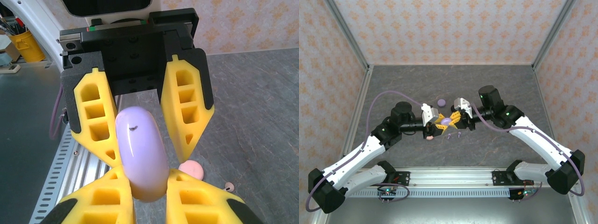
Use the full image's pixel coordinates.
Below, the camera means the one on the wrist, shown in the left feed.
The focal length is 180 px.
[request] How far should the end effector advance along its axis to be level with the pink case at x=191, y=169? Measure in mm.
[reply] That'd be 201 millimetres.
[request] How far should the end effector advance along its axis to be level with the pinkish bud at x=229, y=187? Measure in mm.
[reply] That'd be 169 millimetres.
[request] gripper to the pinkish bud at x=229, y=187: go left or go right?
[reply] I'd say right.
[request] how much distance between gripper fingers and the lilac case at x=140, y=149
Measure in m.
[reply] 0.028 metres.
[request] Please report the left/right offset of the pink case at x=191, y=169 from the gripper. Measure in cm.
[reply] Something like 7.8 centimetres right.
